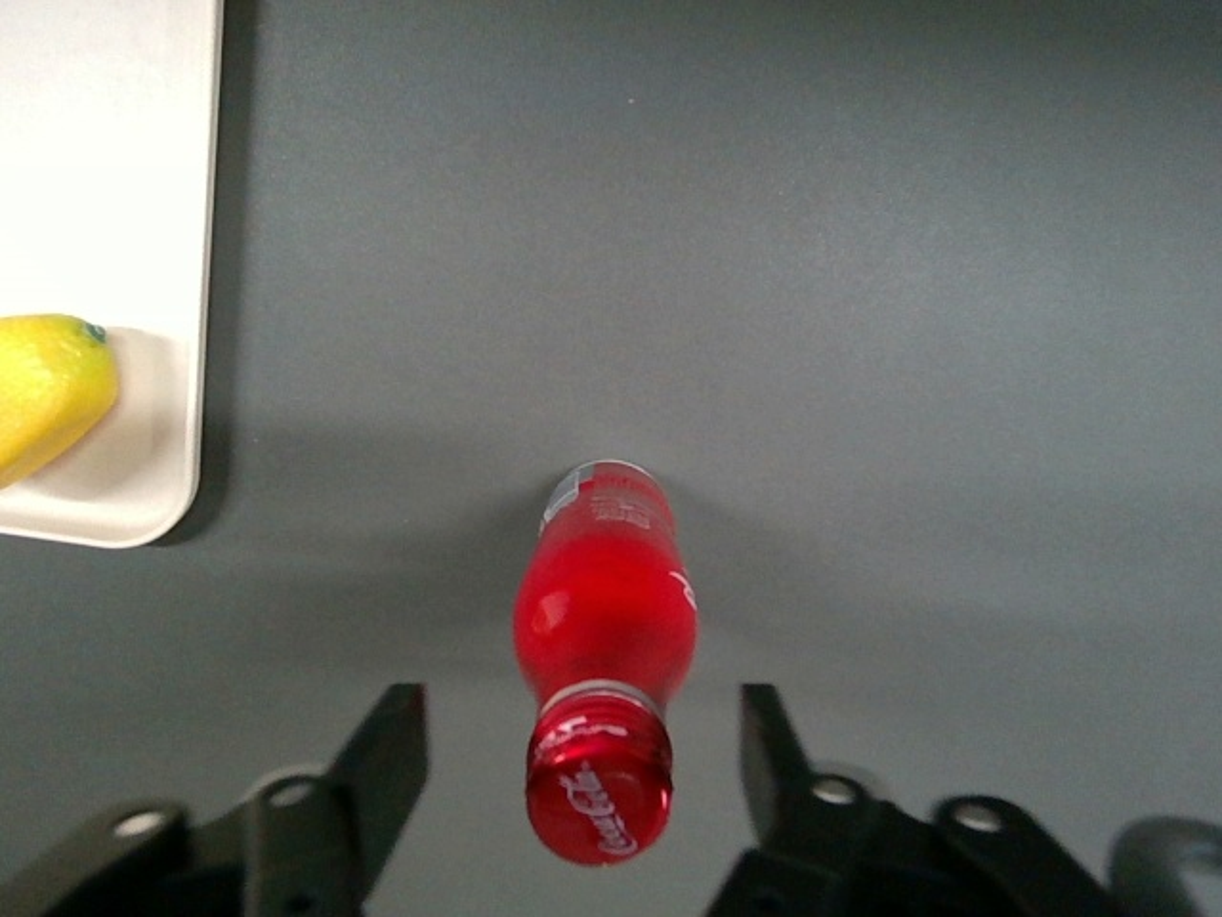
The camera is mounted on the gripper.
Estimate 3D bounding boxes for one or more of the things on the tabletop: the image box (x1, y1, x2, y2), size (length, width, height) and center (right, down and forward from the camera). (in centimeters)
- red bottle: [514, 460, 697, 865]; [4.4, 3.8, 18.4]; [-0.1, 3.3, 21.7] cm

